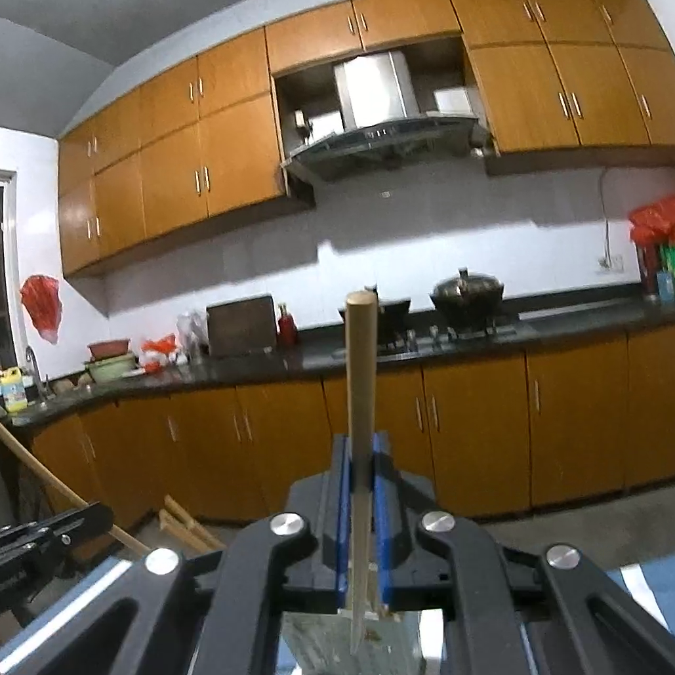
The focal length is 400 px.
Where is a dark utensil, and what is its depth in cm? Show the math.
Pixel: (466, 299)
Edge pixels: (444, 319), (499, 280)
Size in pixels = √((499 - 444)² + (319 - 280)²) = 67 px
Actual size ≈ 28.0 cm
Depth = focal length × actual size / size in pixels = 400 × 28.0 / 67 = 167.2 cm
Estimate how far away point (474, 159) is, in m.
1.80
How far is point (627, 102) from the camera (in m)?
1.25
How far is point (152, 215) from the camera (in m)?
1.80
